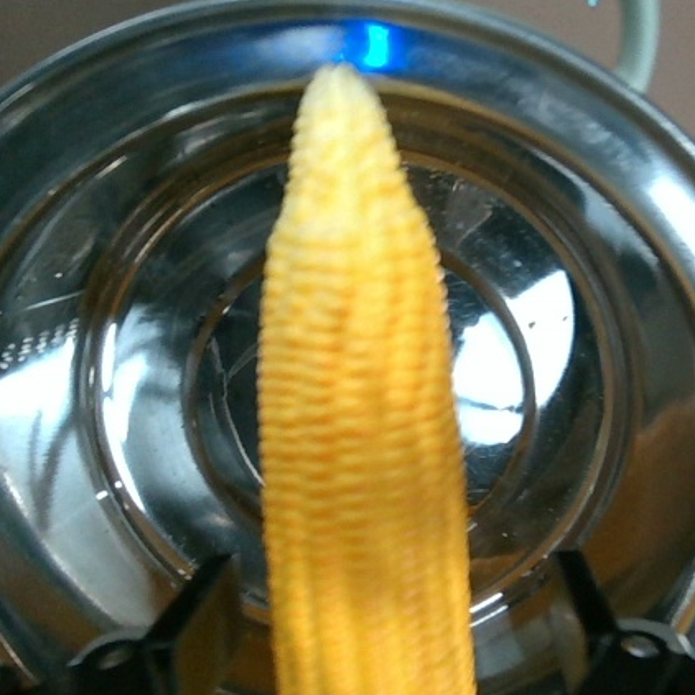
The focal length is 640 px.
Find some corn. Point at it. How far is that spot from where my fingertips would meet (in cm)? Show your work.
Where the fingertips would meet: pixel (396, 570), depth ≈ 16.4 cm
Corn: pixel (359, 438), depth ≈ 14.1 cm
Forward = object depth − fingertip depth = 14.1 − 16.4 = -2.3 cm
Right of the fingertips ≈ -0.7 cm
Down from the fingertips ≈ -3.8 cm
Distance = √(forward² + right² + down²) = √((-2.3)² + (-0.7)² + (-3.8)²) = 4.5 cm
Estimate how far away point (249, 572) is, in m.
0.229
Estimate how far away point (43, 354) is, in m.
0.188
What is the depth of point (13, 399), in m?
0.184
